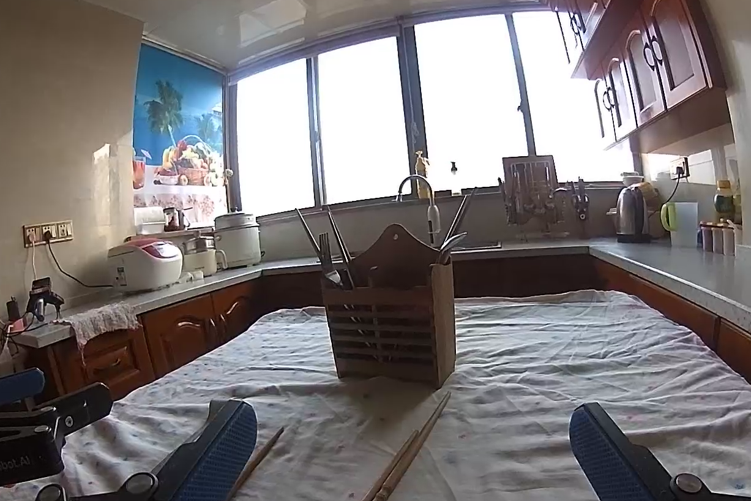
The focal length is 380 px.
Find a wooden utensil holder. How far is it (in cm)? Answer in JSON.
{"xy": [394, 333], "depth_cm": 42.9}
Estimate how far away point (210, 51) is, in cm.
190.4
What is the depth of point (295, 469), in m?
0.28
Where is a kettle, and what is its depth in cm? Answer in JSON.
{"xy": [632, 209], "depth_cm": 128.5}
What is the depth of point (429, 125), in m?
2.09
